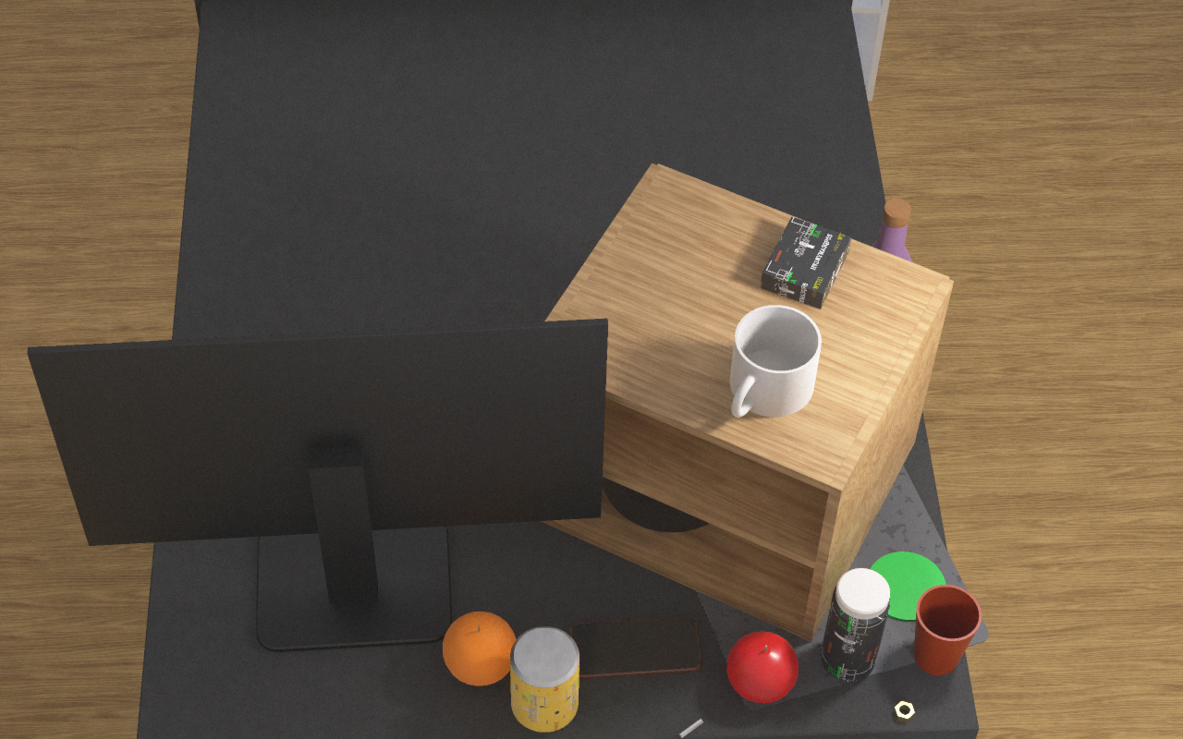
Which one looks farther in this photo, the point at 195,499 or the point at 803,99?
the point at 803,99

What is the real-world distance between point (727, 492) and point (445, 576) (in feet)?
1.145

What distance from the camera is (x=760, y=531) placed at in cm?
228.4

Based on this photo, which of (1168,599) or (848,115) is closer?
(848,115)

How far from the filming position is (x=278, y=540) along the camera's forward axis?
2.444 m

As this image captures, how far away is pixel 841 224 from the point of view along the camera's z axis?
276.5 cm

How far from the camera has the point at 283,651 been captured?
2365 millimetres

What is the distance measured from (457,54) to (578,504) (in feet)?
2.851

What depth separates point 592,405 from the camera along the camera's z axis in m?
2.175

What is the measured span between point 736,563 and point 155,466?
0.672 metres

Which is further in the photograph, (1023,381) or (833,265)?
(1023,381)

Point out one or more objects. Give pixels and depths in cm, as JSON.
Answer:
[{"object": "monitor", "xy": [334, 456], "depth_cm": 218.9}, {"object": "cup", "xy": [945, 627], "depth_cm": 237.2}]

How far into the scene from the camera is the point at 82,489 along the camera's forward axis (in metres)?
2.223

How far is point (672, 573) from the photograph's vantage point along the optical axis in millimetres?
2422

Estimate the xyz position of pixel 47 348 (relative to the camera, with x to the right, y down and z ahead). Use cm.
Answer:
(-52.4, -2.0, 203.7)

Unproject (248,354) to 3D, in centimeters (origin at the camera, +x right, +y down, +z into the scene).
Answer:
(-33.5, -1.5, 206.2)

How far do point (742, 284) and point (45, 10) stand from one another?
2381mm

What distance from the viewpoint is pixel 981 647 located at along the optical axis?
3389 millimetres
